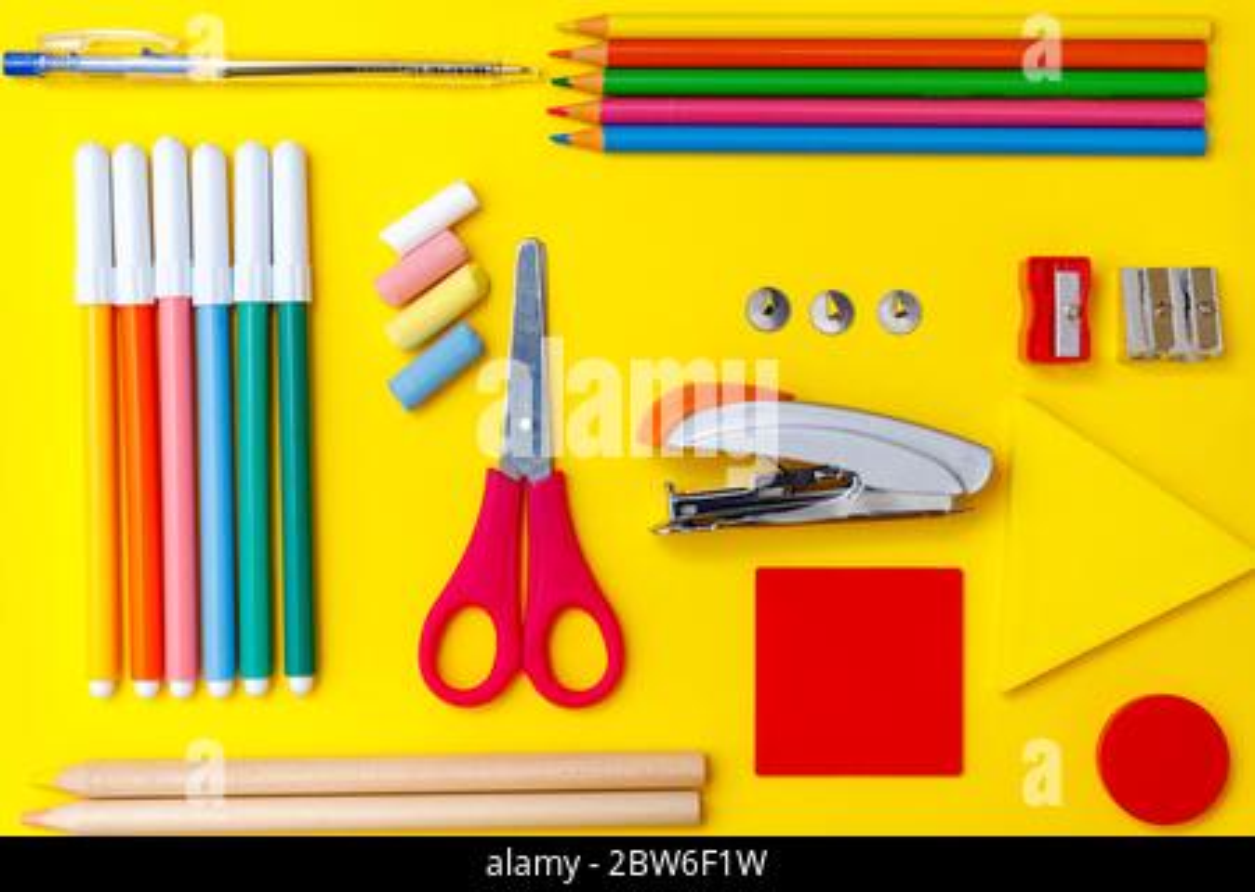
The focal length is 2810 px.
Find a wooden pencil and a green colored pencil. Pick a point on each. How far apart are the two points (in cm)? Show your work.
Wooden pencil: pixel (377, 815), depth ≈ 75.1 cm
Green colored pencil: pixel (902, 85), depth ≈ 75.1 cm
Offset in the image plane ≈ 24.0 cm
Depth offset = 75.1 - 75.1 = 0.0 cm
Distance = sqrt(offset in the image plane^2 + depth offset^2) = sqrt(24.0^2 + 0.0^2) = 24.0 cm
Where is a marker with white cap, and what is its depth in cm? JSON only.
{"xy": [177, 416], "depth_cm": 75.0}
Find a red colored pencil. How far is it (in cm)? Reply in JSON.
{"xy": [888, 51], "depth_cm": 75.2}
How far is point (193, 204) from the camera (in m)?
0.753
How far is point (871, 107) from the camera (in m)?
0.752
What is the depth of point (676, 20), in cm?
75.5
